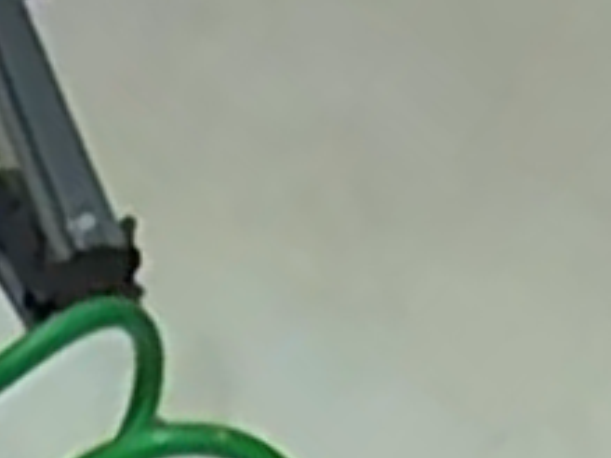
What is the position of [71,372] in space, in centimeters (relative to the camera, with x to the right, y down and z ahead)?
(-6.0, 3.7, 52.7)

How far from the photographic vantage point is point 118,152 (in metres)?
0.632

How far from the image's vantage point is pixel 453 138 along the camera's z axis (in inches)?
26.76

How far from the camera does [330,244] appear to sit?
62.8cm

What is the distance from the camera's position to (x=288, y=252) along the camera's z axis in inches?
24.46

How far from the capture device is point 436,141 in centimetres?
67.8

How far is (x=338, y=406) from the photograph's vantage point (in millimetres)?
566

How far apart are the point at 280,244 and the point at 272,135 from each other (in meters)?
0.060

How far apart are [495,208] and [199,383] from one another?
0.127 metres

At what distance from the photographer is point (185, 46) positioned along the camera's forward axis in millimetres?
693

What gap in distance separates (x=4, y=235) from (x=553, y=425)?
0.161 meters

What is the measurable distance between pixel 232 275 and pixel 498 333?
3.10 inches

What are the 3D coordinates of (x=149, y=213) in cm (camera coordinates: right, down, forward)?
(-4.7, -0.5, 62.3)

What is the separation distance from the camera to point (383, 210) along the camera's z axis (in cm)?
64.3

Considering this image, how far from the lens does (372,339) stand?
593 millimetres

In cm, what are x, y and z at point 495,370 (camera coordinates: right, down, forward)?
(5.4, 4.0, 58.9)
